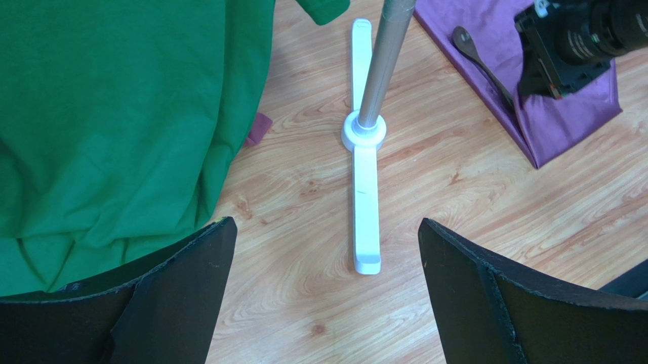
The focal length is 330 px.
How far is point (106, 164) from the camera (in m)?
0.327
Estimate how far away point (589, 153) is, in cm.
47.5
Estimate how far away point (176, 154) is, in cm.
32.3
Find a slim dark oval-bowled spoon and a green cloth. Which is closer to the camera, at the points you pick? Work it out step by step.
Slim dark oval-bowled spoon: at (462, 39), depth ≈ 51.1 cm
Green cloth: at (133, 76), depth ≈ 27.5 cm
Depths: 27.5 < 51.1
Closer: green cloth
